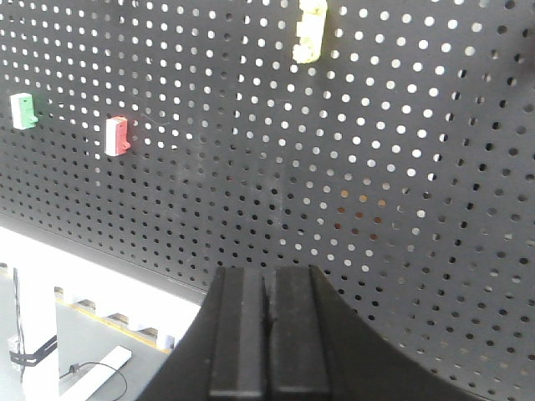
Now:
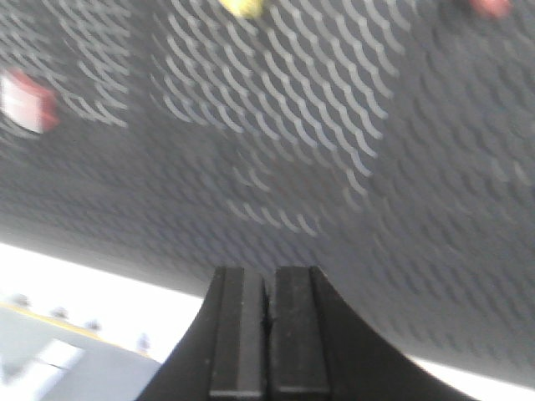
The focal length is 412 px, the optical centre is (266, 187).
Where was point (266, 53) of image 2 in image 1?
[324, 93]
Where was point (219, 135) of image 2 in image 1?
[278, 165]
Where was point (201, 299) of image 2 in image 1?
hidden
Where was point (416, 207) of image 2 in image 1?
[466, 244]
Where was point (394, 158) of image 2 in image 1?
[445, 196]
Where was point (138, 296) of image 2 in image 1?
hidden
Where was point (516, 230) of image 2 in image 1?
out of view
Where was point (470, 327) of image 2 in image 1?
out of view
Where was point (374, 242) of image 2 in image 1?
[423, 274]
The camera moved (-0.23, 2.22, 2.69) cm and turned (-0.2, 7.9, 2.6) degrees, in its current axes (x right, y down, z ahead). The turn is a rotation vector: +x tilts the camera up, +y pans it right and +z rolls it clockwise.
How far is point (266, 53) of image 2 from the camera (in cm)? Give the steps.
Match in image 1: (324, 93)
Lens distortion: small
With the camera's turn undone = (324, 93) rotated by (0.2, -7.9, -2.6) degrees = (263, 91)
Shift in y = 91 - 53 = 38 px
Pixels from centre = 91 - 187 = -96 px
Depth = (focal length * move down - pixels from centre * move ahead) / shift = (412 * 2.22 - (-96) * 2.69) / 38 = (914.64 - (-258.24)) / 38 = 1172.88 / 38 = 30.9 cm
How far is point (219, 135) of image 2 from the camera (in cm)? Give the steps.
Match in image 1: (278, 165)
Lens distortion: small
With the camera's turn undone = (278, 165) rotated by (0.2, -7.9, -2.6) degrees = (220, 164)
Shift in y = 164 - 135 = 29 px
Pixels from centre = 164 - 187 = -23 px
Depth = (focal length * move down - pixels from centre * move ahead) / shift = (412 * 2.22 - (-23) * 2.69) / 29 = (914.64 - (-61.87)) / 29 = 976.51 / 29 = 33.7 cm
